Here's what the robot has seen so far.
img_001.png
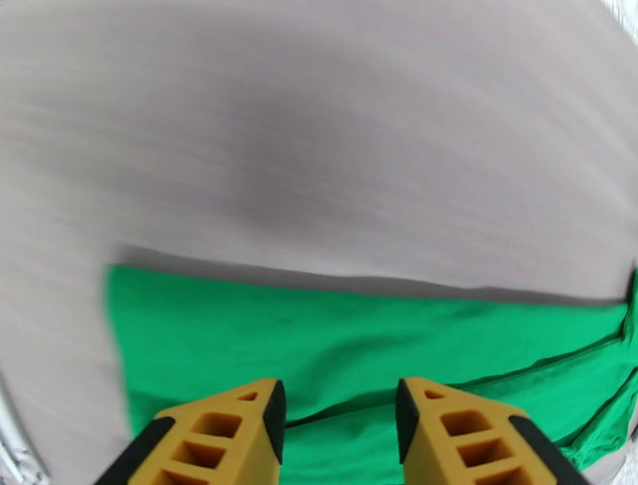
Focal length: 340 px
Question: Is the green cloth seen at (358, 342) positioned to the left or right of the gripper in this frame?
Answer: Right

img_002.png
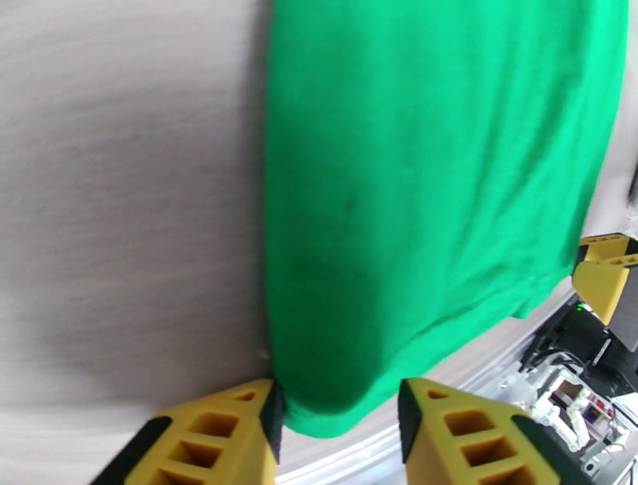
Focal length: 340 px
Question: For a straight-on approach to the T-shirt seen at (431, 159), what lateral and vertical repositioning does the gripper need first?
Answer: 2.3 cm right; 6.5 cm up

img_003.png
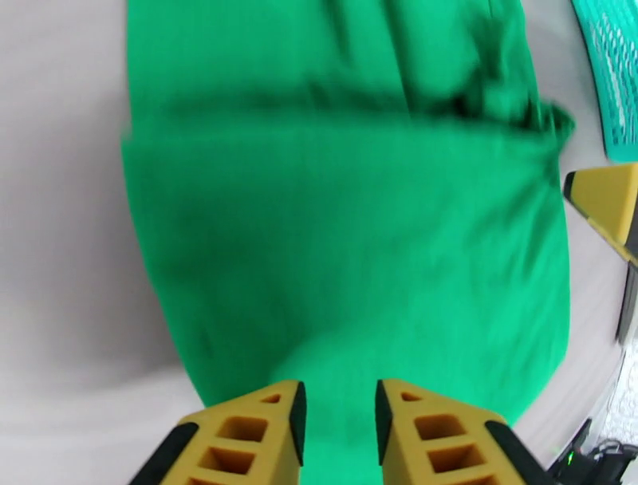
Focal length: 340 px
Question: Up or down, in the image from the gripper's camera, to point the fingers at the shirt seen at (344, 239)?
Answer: Up

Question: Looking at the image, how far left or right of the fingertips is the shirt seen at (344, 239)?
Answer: 0.3 cm right

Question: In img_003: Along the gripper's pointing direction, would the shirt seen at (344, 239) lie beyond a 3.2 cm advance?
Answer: Yes

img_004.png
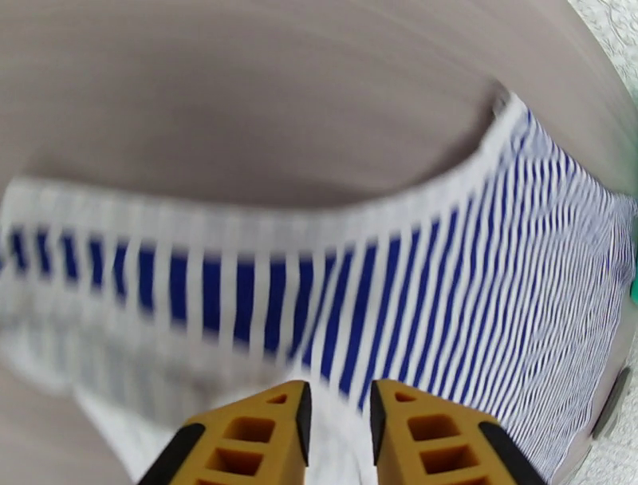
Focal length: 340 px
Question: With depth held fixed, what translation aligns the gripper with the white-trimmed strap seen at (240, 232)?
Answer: 2.8 cm left; 4.2 cm up

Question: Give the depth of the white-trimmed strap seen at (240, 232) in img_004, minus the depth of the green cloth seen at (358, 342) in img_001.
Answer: -5.8 cm

